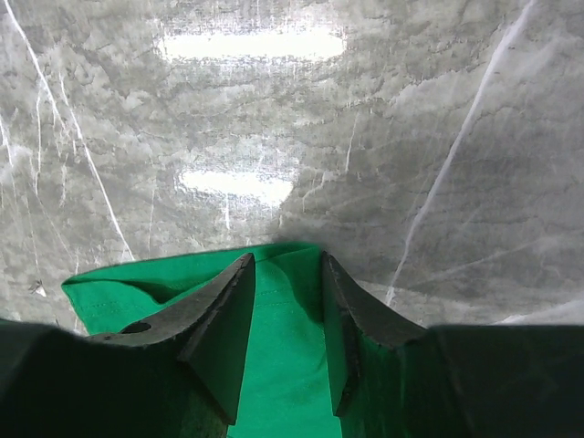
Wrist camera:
### distance gripper fingertips→the green cloth at pixel (285, 403)? Measure in metres. Leave out the unit.
0.091

